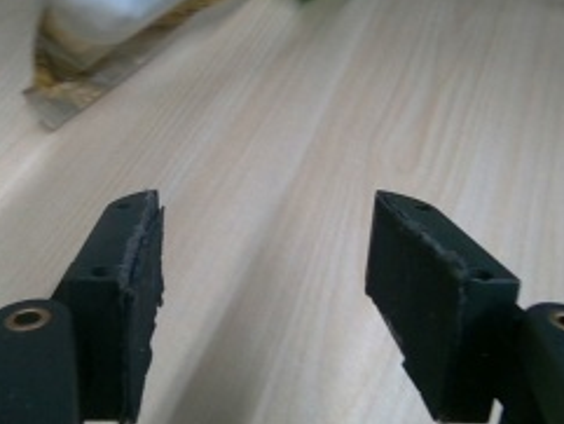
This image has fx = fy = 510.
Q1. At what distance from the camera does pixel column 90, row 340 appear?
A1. Looks like 70 millimeters.

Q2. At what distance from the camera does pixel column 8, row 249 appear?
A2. Looks like 142 millimeters.

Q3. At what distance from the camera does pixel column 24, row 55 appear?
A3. Looks like 181 millimeters.

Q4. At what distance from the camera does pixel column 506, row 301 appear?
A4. Looks like 75 millimeters.

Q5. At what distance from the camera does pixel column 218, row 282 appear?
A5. Looks like 153 millimeters.

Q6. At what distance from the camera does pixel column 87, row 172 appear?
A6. Looks like 162 millimeters.

